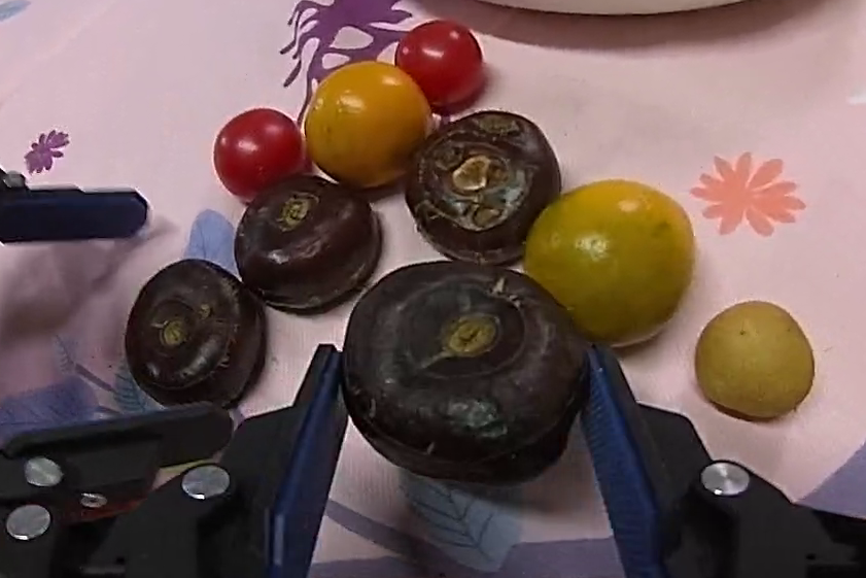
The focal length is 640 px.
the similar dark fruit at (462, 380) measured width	0.044m
